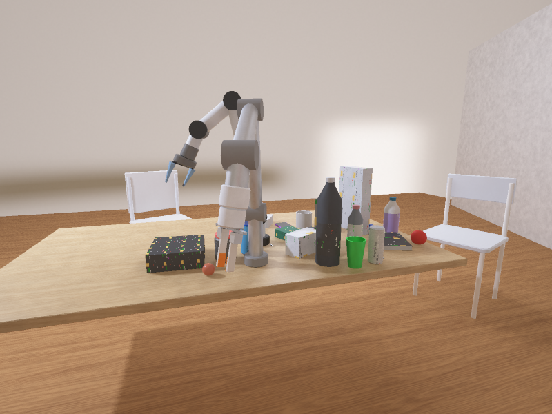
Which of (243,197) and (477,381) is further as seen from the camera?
(477,381)

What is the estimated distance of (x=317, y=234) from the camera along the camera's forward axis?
1090 millimetres

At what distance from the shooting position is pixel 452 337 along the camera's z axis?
5.717 ft

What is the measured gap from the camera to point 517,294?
2.229 metres

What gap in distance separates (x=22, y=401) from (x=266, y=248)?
123.8 centimetres

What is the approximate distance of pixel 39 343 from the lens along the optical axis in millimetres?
1700

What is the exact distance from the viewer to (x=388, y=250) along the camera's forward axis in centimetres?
124.8

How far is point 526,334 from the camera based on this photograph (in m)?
1.759

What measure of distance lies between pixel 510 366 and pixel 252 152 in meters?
1.738

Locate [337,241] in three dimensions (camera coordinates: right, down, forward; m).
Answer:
(0.215, 0.119, 1.072)

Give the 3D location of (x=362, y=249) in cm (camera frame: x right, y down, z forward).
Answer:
(29.5, 14.5, 104.8)

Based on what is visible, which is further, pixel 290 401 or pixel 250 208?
pixel 290 401

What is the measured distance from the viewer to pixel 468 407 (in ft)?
4.200

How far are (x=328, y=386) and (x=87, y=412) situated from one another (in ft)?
3.348

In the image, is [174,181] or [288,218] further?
[174,181]

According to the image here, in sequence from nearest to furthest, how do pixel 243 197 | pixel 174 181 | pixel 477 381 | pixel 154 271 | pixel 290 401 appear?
pixel 243 197 → pixel 154 271 → pixel 290 401 → pixel 477 381 → pixel 174 181

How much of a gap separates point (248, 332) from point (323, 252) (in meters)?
0.968

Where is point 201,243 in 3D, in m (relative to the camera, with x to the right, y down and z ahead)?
(-0.278, 0.135, 1.143)

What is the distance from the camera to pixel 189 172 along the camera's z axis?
1290 mm

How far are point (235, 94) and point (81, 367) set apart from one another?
4.926ft

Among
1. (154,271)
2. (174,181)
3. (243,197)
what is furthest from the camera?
(174,181)

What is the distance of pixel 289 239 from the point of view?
117.6 cm

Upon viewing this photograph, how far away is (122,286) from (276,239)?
66.2 cm
